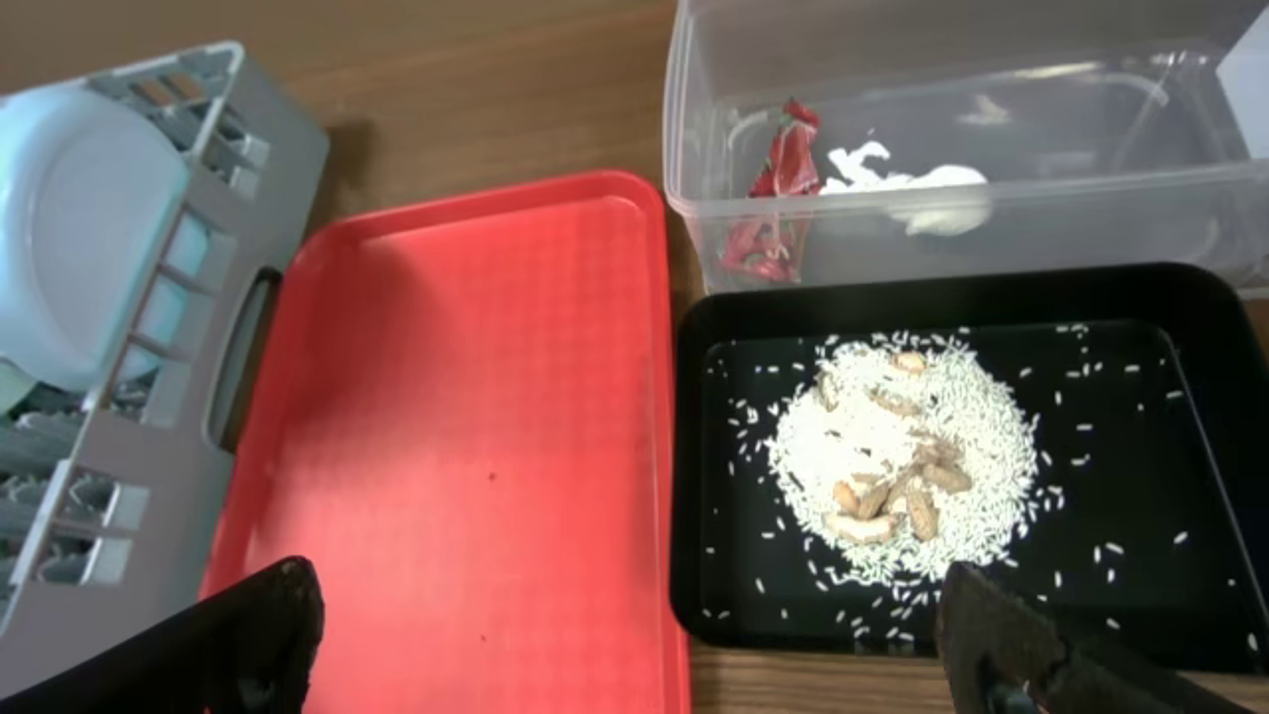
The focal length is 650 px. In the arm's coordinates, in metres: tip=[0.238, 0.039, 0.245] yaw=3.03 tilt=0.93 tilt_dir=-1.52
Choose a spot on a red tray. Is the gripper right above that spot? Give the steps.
Red tray: pixel (451, 469)
Spot straight below the gripper: (739, 660)
Gap right in the image ≈ -0.170 m
Gap up in the image ≈ 0.110 m
Image right, in the arm's axes = (cos(yaw), sin(yaw)) = (cos(3.03), sin(3.03)) = (-0.994, 0.111)
Image up, in the arm's axes = (-sin(yaw), cos(yaw)) = (-0.111, -0.994)
Move = gap right * image right + gap up * image up = -0.170 * (-0.994, 0.111) + 0.110 * (-0.111, -0.994) = (0.157, -0.128) m
Goal = tip + move = (0.238, 0.039) + (0.157, -0.128) = (0.395, -0.089) m
Length of the move = sqrt(0.157^2 + (-0.128)^2) = 0.203 m
Lined up (within 0.02 m)? 0.203 >= 0.02, so no
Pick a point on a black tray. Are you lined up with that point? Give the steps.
Black tray: pixel (1170, 478)
Spot straight below the gripper: (739, 660)
Gap right in the image ≈ 0.214 m
Gap up in the image ≈ 0.077 m
Image right, in the arm's axes = (cos(yaw), sin(yaw)) = (cos(3.03), sin(3.03)) = (-0.994, 0.111)
Image up, in the arm's axes = (-sin(yaw), cos(yaw)) = (-0.111, -0.994)
Move = gap right * image right + gap up * image up = 0.214 * (-0.994, 0.111) + 0.077 * (-0.111, -0.994) = (-0.221, -0.053) m
Goal = tip + move = (0.238, 0.039) + (-0.221, -0.053) = (0.017, -0.014) m
Length of the move = sqrt((-0.221)^2 + (-0.053)^2) = 0.227 m
Lined up (within 0.02 m)? 0.227 >= 0.02, so no
